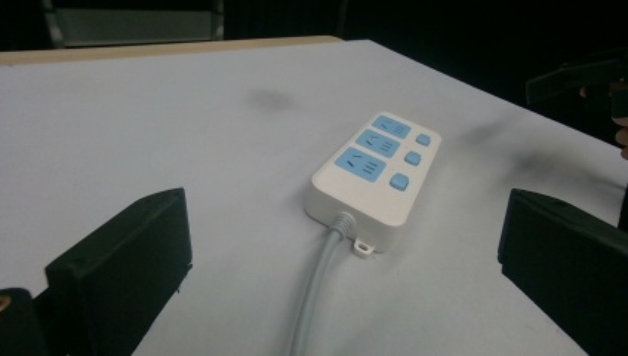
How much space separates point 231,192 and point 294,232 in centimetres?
5.9

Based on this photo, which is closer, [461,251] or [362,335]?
[362,335]

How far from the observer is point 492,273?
0.231 meters

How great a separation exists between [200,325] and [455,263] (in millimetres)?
175

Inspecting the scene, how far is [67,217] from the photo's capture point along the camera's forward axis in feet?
0.658

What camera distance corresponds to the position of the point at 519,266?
7.9 cm

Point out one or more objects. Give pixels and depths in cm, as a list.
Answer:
- strip (375, 174): 24.7 cm

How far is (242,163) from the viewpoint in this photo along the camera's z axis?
27.4cm

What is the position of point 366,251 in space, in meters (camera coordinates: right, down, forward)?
(0.035, 0.049, 0.217)

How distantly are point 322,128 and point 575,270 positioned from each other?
0.295 meters

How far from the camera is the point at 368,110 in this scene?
405mm

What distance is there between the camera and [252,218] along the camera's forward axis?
22.8 cm

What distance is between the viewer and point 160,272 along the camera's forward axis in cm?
7.3

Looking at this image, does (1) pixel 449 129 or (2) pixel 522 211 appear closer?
(2) pixel 522 211

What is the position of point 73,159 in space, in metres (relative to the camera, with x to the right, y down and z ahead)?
(-0.181, -0.014, 0.239)

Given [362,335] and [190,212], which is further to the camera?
[190,212]

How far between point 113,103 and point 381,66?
409mm

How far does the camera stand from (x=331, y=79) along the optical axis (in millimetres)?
458
